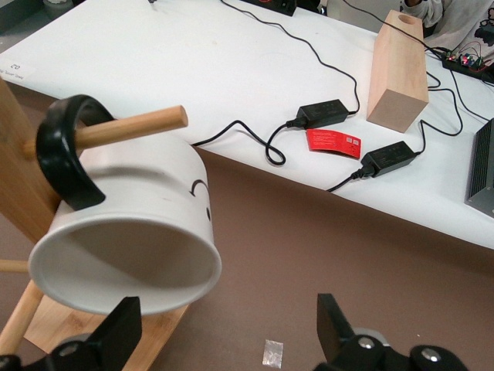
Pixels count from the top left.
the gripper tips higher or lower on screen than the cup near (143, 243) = lower
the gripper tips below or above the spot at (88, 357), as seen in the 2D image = above
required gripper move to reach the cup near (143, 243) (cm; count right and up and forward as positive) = [-6.1, 2.3, 3.6]
